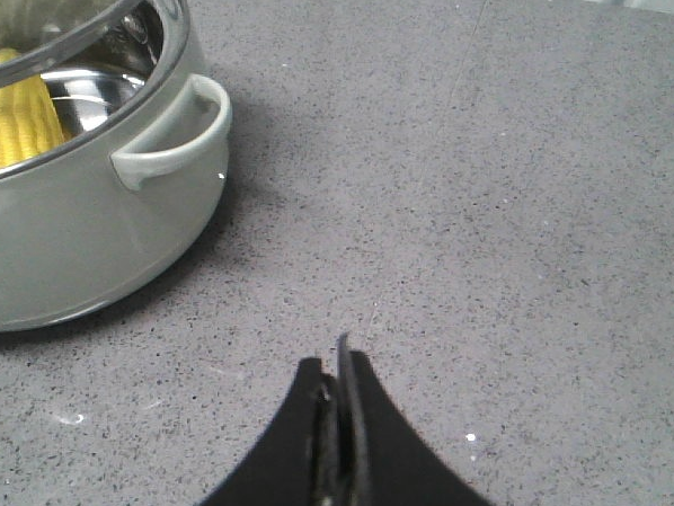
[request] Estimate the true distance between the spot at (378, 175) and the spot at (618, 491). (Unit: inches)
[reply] 10.0
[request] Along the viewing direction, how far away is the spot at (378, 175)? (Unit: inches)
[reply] 16.8
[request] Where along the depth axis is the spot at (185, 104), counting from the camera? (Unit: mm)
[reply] 296
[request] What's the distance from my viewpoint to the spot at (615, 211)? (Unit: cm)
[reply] 40.5
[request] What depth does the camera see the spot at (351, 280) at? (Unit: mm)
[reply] 368
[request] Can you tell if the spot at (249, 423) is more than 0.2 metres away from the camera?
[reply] Yes.
